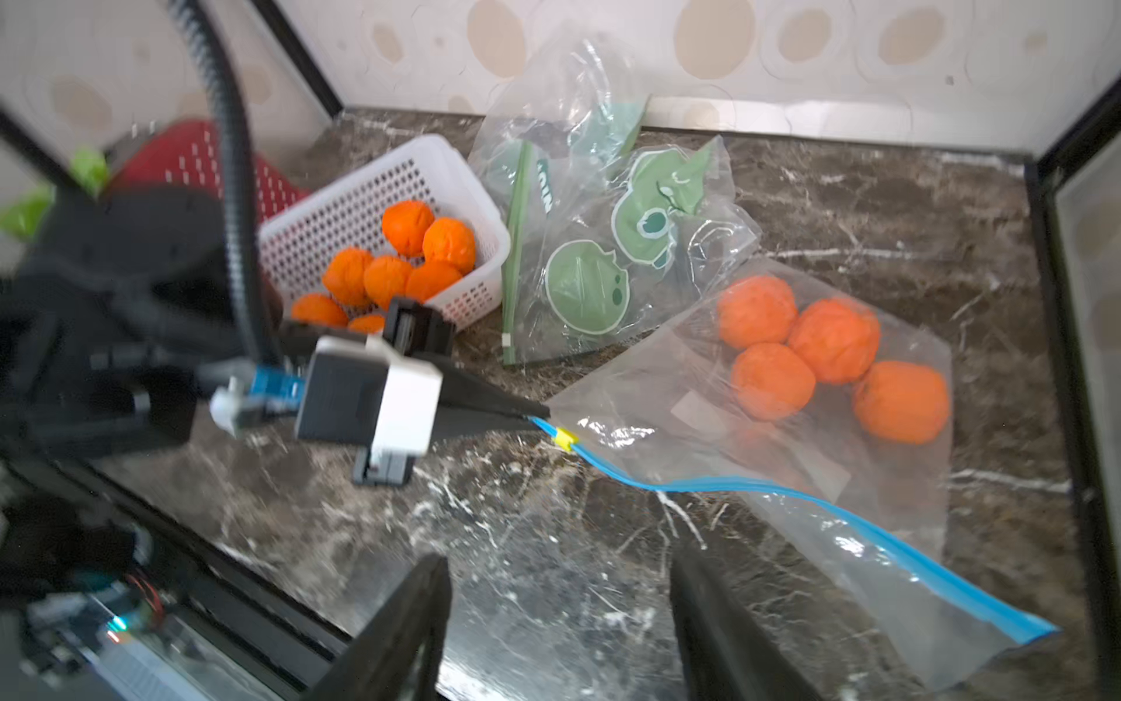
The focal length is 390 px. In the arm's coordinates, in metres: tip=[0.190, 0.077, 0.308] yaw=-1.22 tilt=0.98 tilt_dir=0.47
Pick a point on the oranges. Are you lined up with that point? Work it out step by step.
Oranges: at (835, 340)
Spot straight below the gripper: (619, 581)
Error right in the image ≈ 0.207 m
Error up in the image ≈ 0.178 m
Image right, in the arm's axes = (cos(yaw), sin(yaw)) = (cos(-1.22), sin(-1.22)) = (0.344, -0.939)
Image up, in the arm's axes = (-sin(yaw), cos(yaw)) = (0.939, 0.344)
Move = error right × image right + error up × image up = 0.207 × (0.344, -0.939) + 0.178 × (0.939, 0.344) = (0.238, -0.133) m
Target = tip + move = (0.190, 0.077) + (0.238, -0.133) = (0.428, -0.056) m
Length of the move = √(0.238² + (-0.133)²) = 0.273 m
Lined up (within 0.02 m)? 0.273 ≥ 0.02, so no
